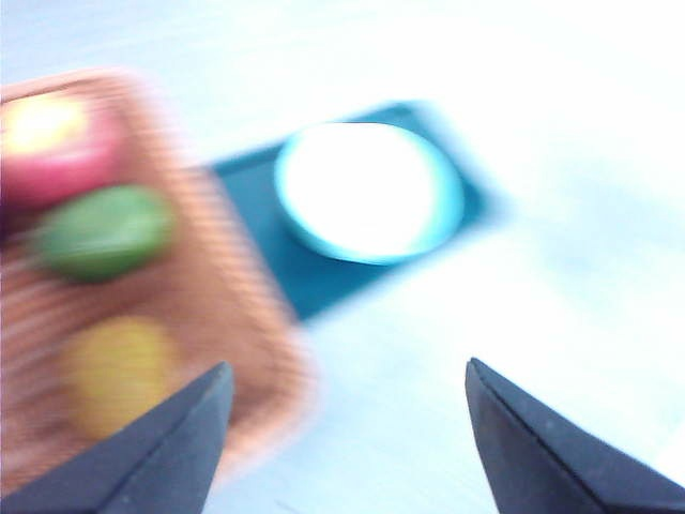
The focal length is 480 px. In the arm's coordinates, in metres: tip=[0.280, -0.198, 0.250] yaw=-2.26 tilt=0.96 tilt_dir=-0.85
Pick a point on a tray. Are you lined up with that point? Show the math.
Tray: pixel (210, 289)
Where the gripper would land if it went straight down: (275, 499)
Offset right in the image ≈ -0.057 m
Offset up in the image ≈ 0.121 m
Image right, in the arm's axes = (cos(yaw), sin(yaw)) = (cos(-2.26), sin(-2.26)) = (-0.636, -0.772)
Image up, in the arm's axes = (-sin(yaw), cos(yaw)) = (0.772, -0.636)
Move = offset right · image right + offset up · image up = -0.057 · (-0.636, -0.772) + 0.121 · (0.772, -0.636) = (0.130, -0.033) m
New position = tip + move = (0.280, -0.198) + (0.130, -0.033) = (0.410, -0.231) m
Length of the move = √(0.130² + (-0.033)²) = 0.134 m
Lined up (within 0.02 m)? 0.134 ≥ 0.02, so no
